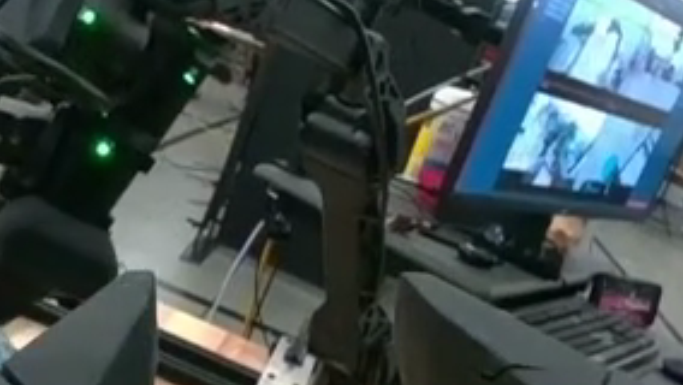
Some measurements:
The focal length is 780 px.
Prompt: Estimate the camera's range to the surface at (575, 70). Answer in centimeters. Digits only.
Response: 128.1

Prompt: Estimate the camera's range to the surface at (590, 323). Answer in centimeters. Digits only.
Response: 134.5

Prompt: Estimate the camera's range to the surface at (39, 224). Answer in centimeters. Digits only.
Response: 37.9

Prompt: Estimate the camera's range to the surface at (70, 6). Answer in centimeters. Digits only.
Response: 34.4

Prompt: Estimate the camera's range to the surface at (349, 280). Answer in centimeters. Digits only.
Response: 75.9

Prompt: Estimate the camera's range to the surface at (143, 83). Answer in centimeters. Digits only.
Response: 38.7

